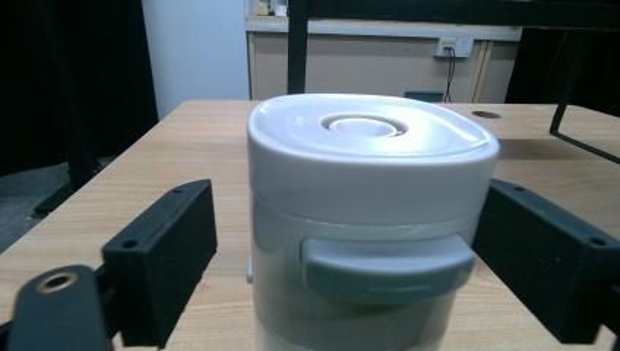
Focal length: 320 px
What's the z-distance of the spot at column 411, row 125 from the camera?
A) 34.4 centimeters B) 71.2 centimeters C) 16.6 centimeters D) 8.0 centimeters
D
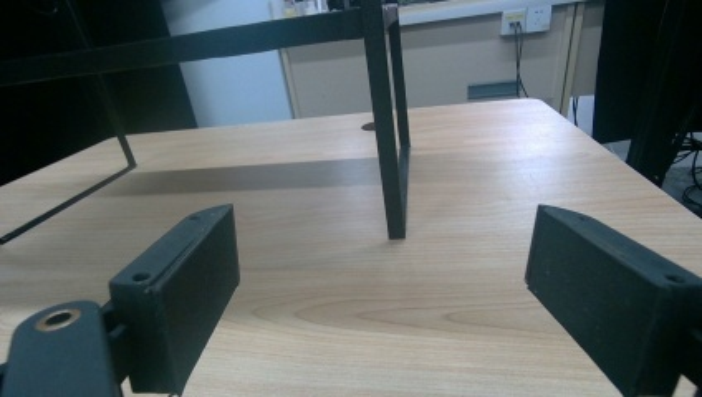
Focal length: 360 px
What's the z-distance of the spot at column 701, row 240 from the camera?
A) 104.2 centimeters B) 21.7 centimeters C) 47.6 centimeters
B
